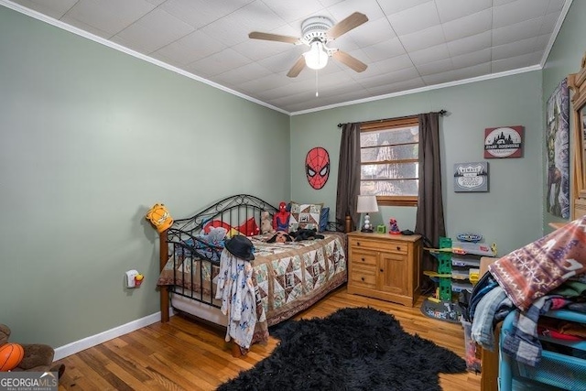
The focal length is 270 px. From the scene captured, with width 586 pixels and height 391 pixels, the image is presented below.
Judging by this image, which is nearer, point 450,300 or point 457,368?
point 457,368

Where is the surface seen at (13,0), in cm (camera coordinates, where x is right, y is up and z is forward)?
(-193, 134, 186)

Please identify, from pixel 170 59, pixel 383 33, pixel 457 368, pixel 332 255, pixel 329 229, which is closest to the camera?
pixel 457 368

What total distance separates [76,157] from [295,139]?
9.95 ft

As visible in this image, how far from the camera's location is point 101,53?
2.33 m

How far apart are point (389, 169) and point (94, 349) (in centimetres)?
368

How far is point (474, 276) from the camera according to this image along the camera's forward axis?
2.25 meters

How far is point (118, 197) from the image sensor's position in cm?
243

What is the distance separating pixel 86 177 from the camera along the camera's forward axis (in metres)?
2.24

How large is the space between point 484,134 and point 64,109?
409 centimetres

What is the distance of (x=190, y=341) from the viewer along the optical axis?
2.33 meters

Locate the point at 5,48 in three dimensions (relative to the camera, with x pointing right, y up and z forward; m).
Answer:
(-1.99, 1.01, 1.87)

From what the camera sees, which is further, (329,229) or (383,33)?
(329,229)

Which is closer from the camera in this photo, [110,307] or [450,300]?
[110,307]

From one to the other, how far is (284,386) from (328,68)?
9.37 feet

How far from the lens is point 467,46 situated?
96.3 inches

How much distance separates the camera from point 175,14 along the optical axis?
2.01m

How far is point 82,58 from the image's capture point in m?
2.23

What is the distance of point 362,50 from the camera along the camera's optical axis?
8.31ft

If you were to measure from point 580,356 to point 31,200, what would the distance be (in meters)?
3.11

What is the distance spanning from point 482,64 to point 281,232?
2.89 meters

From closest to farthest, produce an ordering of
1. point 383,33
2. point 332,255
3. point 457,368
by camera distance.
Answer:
point 457,368 < point 383,33 < point 332,255

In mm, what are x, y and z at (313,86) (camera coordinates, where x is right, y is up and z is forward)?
(259, 1370, 3393)
